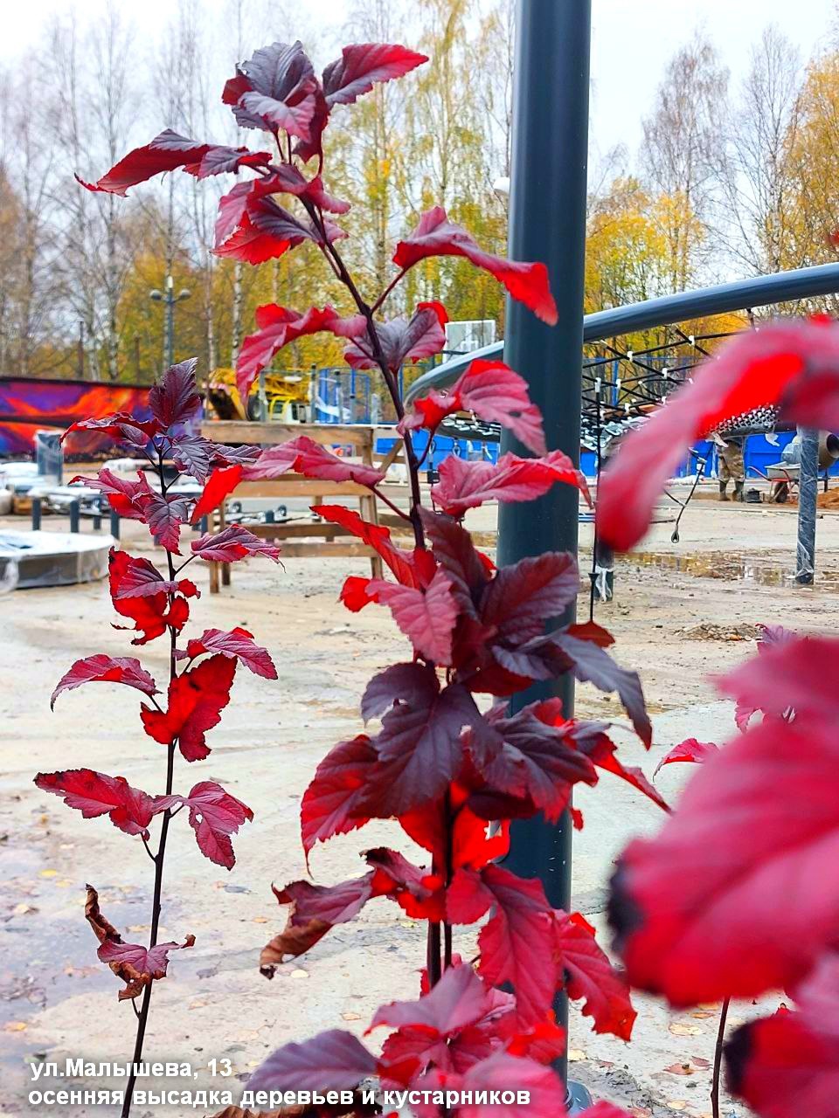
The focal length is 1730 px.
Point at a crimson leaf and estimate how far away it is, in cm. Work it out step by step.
Location: (467, 246)
Edge pixels: (414, 231), (555, 303)
Size in pixels = √((555 − 414)² + (303 − 231)²) = 158 px
True size ≈ 6.2 cm
Depth = focal length × true size ÷ size in pixels = 1730 × 6.2 ÷ 158 = 67.9 cm
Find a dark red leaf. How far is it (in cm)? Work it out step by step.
Location: (170, 160)
Edge pixels: (76, 178), (268, 154)
Size in pixels = √((268 − 76)² + (178 − 154)²) = 193 px
True size ≈ 7.6 cm
Depth = focal length × true size ÷ size in pixels = 1730 × 7.6 ÷ 193 = 68.1 cm
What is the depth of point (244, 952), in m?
0.893
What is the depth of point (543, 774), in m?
0.669
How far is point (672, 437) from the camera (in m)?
0.609
